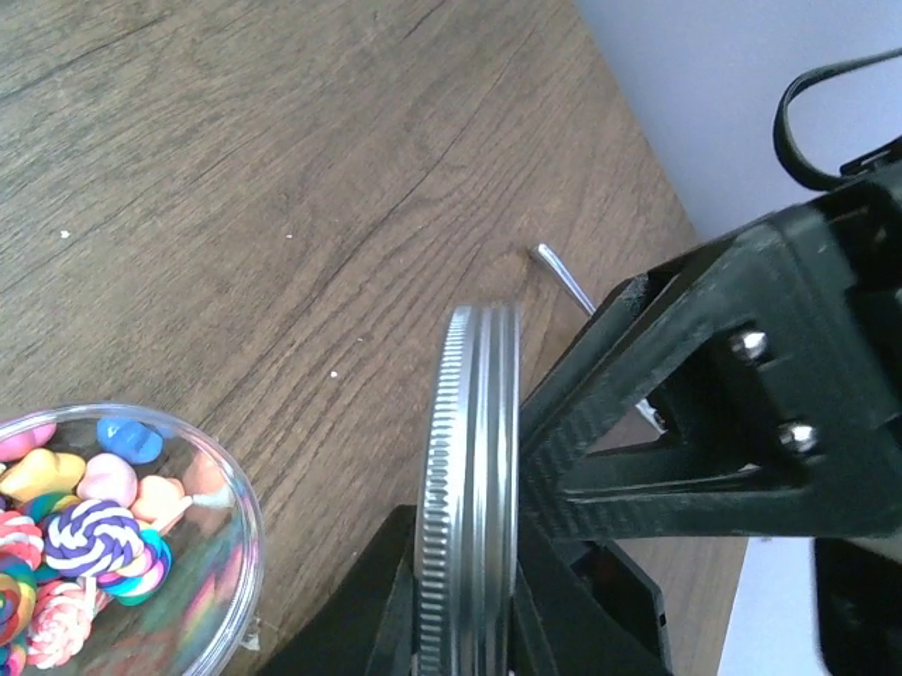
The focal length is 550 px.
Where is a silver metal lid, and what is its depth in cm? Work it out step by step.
Position in the image: (465, 556)
Edges: (421, 490), (516, 491)
Apparent span = sqrt((516 - 421)^2 + (491 - 490)^2) = 95 px
Actual span: about 1.3 cm
Distance = focal length * actual span / apparent span = 550 * 1.3 / 95 = 7.5 cm
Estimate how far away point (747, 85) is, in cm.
49.4
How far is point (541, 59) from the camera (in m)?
0.42
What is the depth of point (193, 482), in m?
0.23
